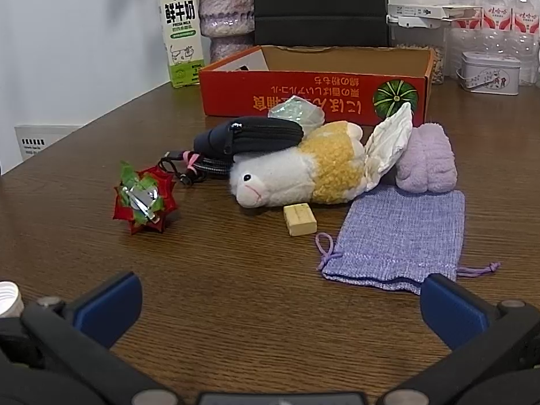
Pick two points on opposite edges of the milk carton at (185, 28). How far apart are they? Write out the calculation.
Real span ≈ 7.3 cm
Edge pixels: (162, 31), (199, 27)
Apparent span = sqrt((199 - 162)^2 + (31 - 27)^2) = 37 px
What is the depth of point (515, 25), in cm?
69.5
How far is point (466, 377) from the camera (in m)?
0.061
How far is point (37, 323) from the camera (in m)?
0.073
